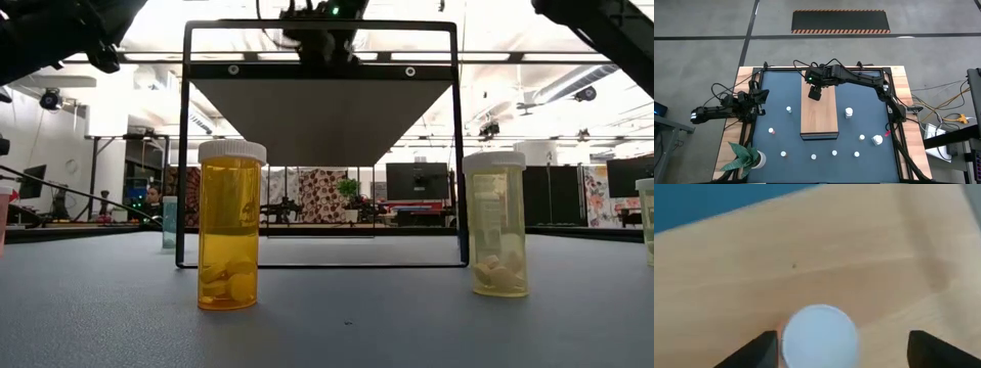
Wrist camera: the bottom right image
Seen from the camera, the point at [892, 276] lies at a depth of 189 mm.
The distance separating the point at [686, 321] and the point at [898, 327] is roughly 112 mm.
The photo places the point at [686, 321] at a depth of 159 mm.
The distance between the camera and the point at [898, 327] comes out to 186 mm.
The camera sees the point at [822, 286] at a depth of 178 mm.
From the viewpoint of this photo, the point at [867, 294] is 184 mm away.
